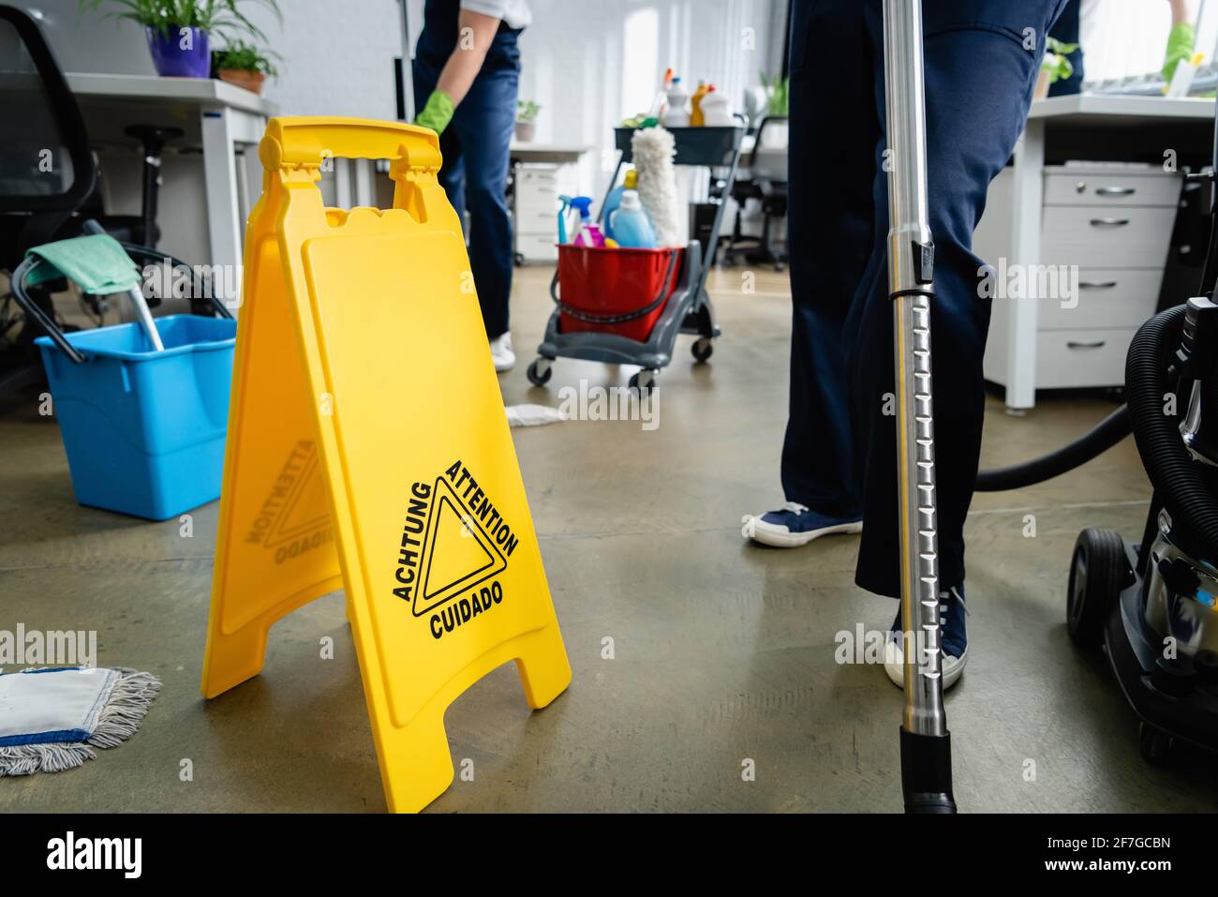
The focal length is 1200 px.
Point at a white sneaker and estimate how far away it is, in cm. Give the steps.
Pixel: (899, 663)
Opposite edges: (884, 657), (963, 670)
Span in pixels = √((963 - 884)² + (670 - 657)²) = 80 px
Real span ≈ 9.9 cm
Distance = focal length × real span / span in pixels = 1200 × 9.9 / 80 = 148.5 cm
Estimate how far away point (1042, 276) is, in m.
2.671
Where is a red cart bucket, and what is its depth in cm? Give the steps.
Pixel: (616, 288)
Opposite edges: (556, 296), (676, 282)
Span in pixels = √((676 - 556)² + (296 - 282)²) = 121 px
Real span ≈ 28.1 cm
Distance = focal length × real span / span in pixels = 1200 × 28.1 / 121 = 278.7 cm
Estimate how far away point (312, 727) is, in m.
1.399
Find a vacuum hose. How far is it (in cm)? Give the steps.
Pixel: (1059, 457)
Opposite edges: (978, 491), (1128, 425)
Span in pixels = √((1128 - 978)² + (491 - 425)²) = 164 px
Real span ≈ 23.6 cm
Distance = focal length × real span / span in pixels = 1200 × 23.6 / 164 = 172.7 cm
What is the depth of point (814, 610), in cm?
166.5
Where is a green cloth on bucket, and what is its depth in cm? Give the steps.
Pixel: (86, 263)
Opposite edges: (25, 254), (139, 271)
Span in pixels = √((139 - 25)² + (271 - 254)²) = 115 px
Real span ≈ 18.8 cm
Distance = focal length × real span / span in pixels = 1200 × 18.8 / 115 = 196.2 cm
